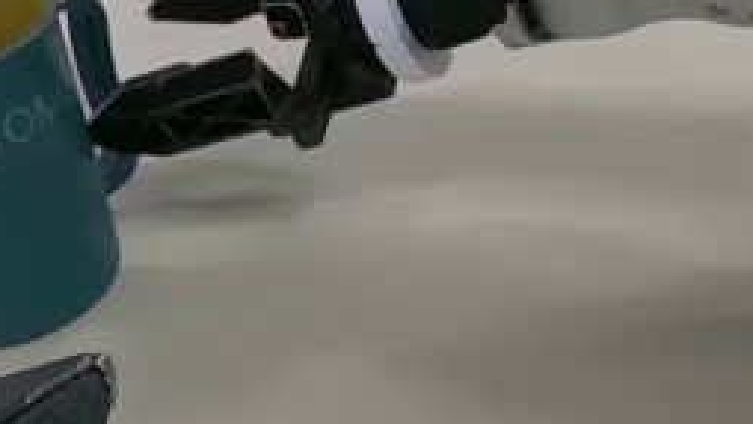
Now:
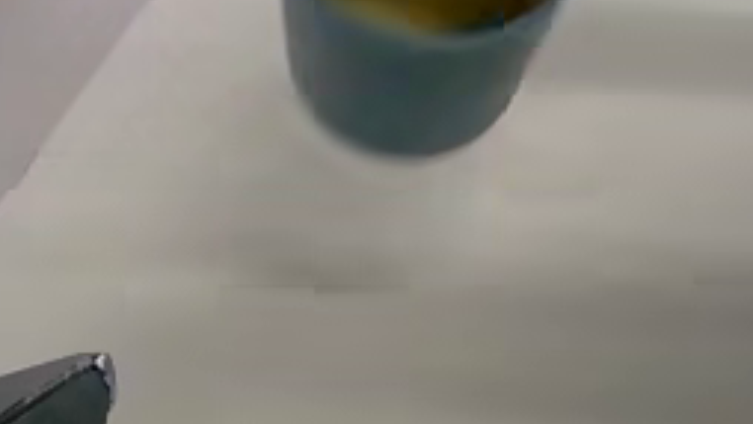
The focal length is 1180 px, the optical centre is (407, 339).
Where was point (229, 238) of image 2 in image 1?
hidden
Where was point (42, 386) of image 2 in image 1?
on the gripper
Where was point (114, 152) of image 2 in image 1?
out of view
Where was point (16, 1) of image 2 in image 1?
out of view
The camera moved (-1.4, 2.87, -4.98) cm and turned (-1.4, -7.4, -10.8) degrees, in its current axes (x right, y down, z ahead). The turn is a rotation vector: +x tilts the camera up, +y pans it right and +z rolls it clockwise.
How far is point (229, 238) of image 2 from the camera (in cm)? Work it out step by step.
Match in image 1: hidden, so can't triangulate
Depth by eye ≈ 41.8 cm
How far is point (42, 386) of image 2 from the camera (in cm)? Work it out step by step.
Match in image 1: it moves with the camera, so can't triangulate
Depth by eye ≈ 9.0 cm
